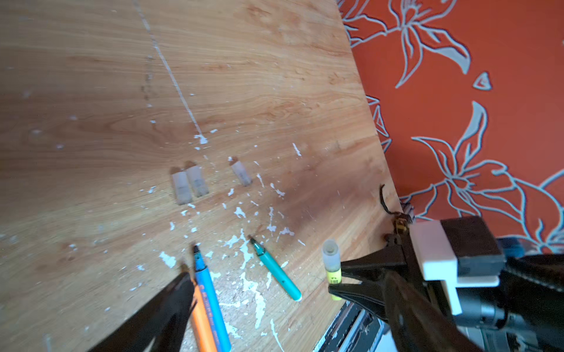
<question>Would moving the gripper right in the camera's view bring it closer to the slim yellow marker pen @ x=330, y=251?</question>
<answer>yes</answer>
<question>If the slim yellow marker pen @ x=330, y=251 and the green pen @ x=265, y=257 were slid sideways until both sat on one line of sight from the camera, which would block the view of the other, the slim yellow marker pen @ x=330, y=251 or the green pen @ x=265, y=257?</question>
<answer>the slim yellow marker pen</answer>
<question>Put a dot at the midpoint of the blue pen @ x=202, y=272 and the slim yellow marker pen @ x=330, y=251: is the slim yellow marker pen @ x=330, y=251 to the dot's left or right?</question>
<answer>right</answer>
